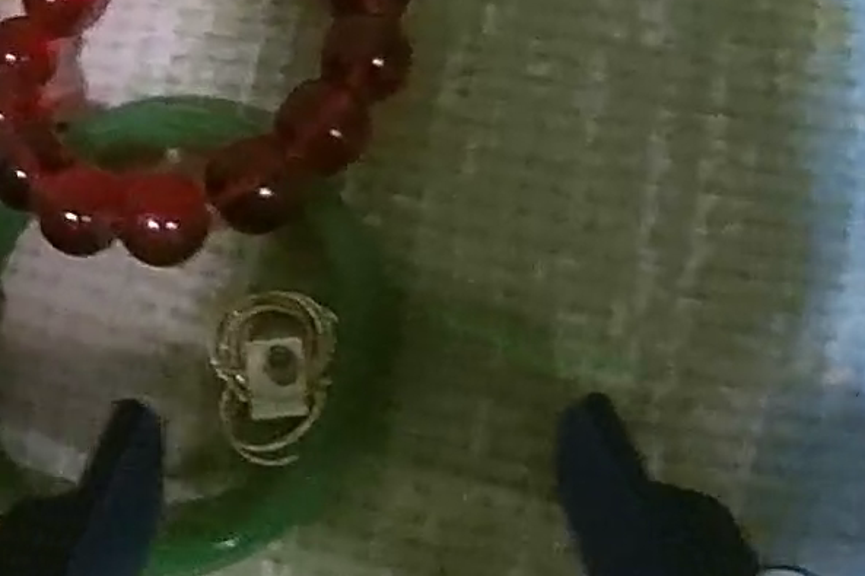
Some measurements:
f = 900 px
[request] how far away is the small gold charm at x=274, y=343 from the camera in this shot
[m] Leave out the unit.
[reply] 0.129
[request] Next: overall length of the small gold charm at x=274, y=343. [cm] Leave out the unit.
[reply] 2.6
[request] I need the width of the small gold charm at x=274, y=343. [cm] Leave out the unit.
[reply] 1.7
